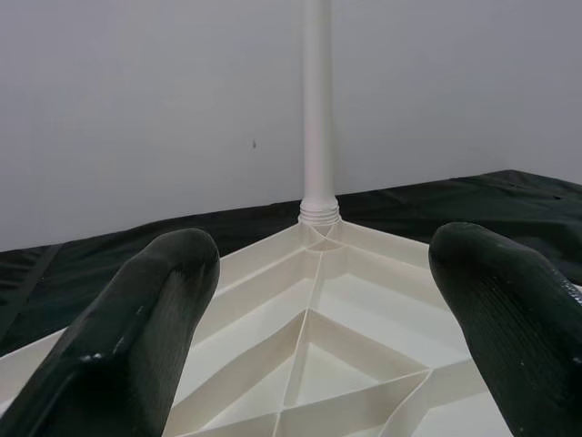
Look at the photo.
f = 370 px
- the point at column 539, row 388 z-depth: 63 mm
- the point at column 151, row 208 z-depth: 563 mm
- the point at column 184, row 338 z-depth: 80 mm
- the point at column 221, row 60 z-depth: 524 mm
- the point at column 229, row 364 z-depth: 238 mm
- the point at column 516, row 179 z-depth: 782 mm
- d(the point at column 539, row 388, the point at column 210, row 38): 552 mm
